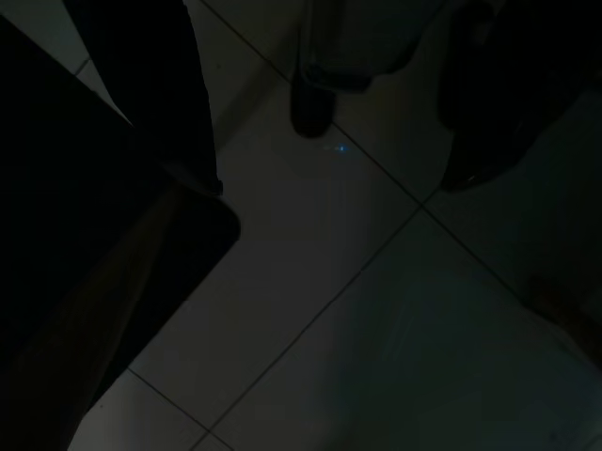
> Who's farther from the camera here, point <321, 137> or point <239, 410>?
point <239, 410>
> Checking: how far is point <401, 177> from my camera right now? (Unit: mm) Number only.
621
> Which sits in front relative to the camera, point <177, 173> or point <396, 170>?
point <177, 173>
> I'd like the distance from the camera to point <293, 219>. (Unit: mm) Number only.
634
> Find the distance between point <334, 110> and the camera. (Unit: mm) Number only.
599
